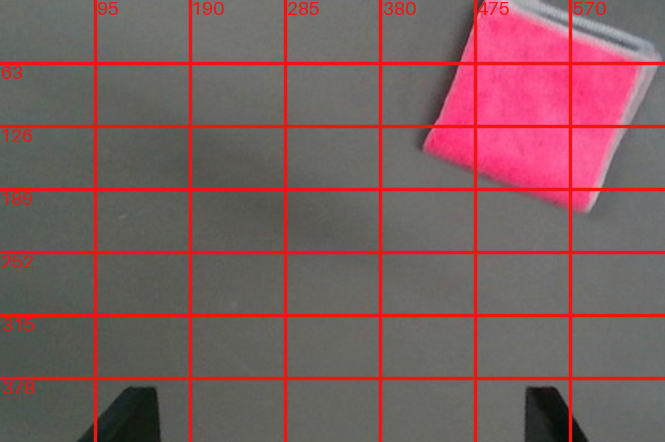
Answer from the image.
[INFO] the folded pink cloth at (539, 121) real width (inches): 4.7
